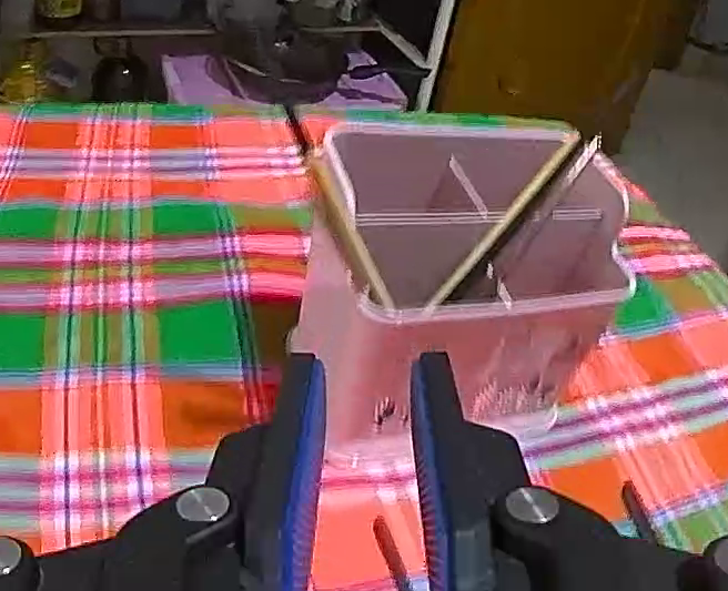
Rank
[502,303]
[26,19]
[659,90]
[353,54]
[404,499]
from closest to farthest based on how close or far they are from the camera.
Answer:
1. [502,303]
2. [404,499]
3. [26,19]
4. [353,54]
5. [659,90]

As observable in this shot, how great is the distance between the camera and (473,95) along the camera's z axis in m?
1.777

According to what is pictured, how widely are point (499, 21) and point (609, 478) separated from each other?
5.006 ft

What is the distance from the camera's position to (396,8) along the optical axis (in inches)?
65.74

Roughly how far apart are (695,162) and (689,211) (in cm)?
42.4

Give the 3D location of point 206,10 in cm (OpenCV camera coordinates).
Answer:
(-38.8, -68.4, 152.5)

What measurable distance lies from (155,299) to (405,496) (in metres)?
0.181

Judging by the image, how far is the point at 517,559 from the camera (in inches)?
3.01

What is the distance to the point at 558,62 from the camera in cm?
183.8

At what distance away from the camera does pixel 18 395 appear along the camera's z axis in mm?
324

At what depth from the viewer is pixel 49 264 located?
39.3 cm

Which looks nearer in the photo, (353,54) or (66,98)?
(66,98)

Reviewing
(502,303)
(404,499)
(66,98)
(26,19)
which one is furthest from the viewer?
(66,98)

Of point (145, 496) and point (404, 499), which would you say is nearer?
point (145, 496)

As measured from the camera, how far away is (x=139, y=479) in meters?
0.310

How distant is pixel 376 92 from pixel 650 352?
1228 mm

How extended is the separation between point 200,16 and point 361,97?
0.448 meters

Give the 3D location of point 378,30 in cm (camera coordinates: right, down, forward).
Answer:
(3.8, -69.2, 169.2)

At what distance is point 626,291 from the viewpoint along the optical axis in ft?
1.054

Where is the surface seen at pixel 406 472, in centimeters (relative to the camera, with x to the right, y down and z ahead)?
(2.2, 9.4, 35.0)

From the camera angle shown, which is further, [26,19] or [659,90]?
[659,90]

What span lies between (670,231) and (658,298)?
105mm

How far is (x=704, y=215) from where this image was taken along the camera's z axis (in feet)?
6.943
